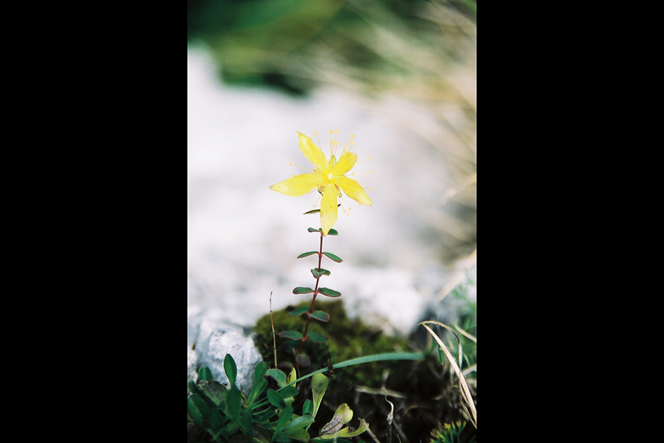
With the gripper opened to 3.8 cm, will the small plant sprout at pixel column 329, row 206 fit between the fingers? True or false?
True.
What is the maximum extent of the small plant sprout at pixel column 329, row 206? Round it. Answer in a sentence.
I'd guess 6 cm.
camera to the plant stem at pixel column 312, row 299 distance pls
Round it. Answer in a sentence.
The camera is 12 cm from the plant stem at pixel column 312, row 299.
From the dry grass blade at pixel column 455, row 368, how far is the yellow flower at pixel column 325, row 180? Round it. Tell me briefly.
Estimated: 6 cm.
